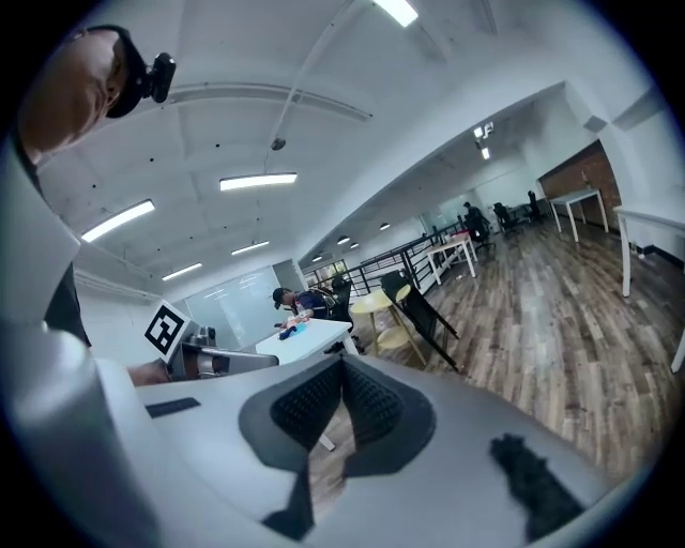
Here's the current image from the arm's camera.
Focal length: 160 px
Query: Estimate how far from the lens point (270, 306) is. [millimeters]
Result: 5361 millimeters
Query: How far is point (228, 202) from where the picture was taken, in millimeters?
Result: 3184 millimeters
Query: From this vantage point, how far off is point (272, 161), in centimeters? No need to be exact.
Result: 261 centimeters
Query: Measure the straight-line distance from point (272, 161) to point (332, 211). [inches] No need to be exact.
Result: 71 inches
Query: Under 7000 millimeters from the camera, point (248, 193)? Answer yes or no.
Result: yes
